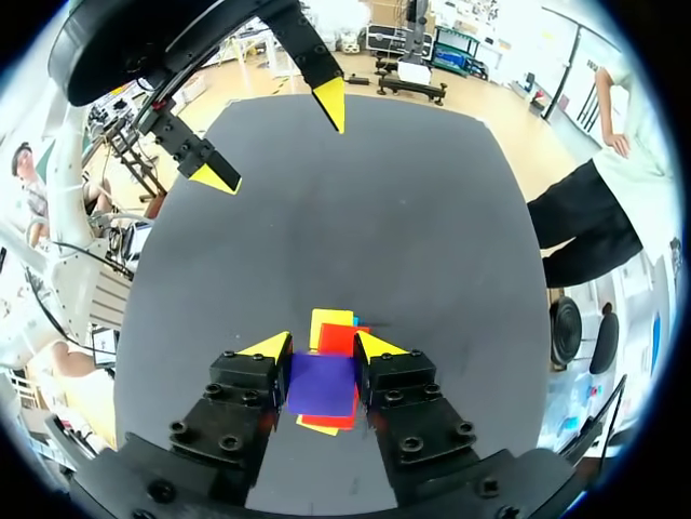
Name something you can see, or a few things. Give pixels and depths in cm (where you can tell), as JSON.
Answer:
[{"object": "red cube", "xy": [342, 338], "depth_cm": 13.0}, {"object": "purple cube", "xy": [322, 384], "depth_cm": 9.1}, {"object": "yellow cube", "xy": [329, 318]}]

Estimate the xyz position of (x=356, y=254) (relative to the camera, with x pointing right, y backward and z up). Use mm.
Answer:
(32, -281, -4)

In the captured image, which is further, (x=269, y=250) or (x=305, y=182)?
(x=305, y=182)

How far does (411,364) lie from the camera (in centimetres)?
6.8

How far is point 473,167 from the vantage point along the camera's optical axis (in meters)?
0.346

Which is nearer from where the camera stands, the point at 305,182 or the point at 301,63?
the point at 301,63

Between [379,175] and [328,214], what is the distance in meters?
0.107

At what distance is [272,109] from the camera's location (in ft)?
1.419

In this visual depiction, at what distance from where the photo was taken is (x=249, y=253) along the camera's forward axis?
0.285 m

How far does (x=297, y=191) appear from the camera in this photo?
0.325m

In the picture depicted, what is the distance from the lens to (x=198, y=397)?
0.205m

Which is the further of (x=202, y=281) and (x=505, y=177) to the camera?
(x=505, y=177)

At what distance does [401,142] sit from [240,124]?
0.337 m

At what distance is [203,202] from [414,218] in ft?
1.068

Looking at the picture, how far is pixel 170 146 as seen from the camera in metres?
0.121

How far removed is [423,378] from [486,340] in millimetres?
241

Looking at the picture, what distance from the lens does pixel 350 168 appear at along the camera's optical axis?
0.342 metres

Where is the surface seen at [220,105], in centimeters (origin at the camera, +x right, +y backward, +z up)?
(-109.6, -174.7, 146.4)
